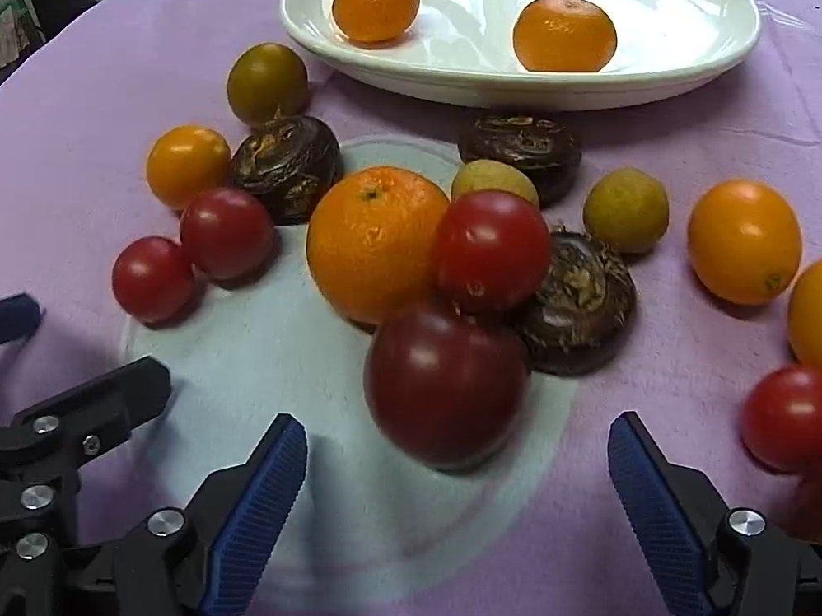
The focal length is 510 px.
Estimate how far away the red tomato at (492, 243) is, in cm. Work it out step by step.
Real size: about 2.9 cm
Edges: (492, 189), (492, 315)
Size in the image = 315 - 189 = 126 px
Depth = focal length * real size / size in the image = 510 * 2.9 / 126 = 11.7 cm
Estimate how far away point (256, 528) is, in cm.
8.2
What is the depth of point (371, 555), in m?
0.112
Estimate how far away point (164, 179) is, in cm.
16.9
